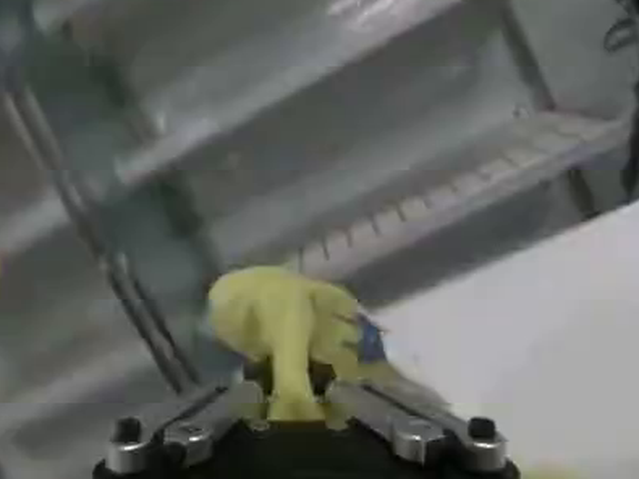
> From where this photo was taken, how far away is point column 427, row 287? Answer in feet. Answer in a sentence.
It's roughly 4.8 feet from the lens.
> what is the distance from camera to point column 406, row 38 minus the distance to point column 107, row 233
Answer in feet. Tell me briefly.
By about 1.3 feet.
> Estimate depth: point column 259, row 170. Answer in feet. Answer in a sentence.
That's 4.6 feet.
> Would you say point column 99, row 57 lies more than 9 feet from where the camera is? Yes or no?
No
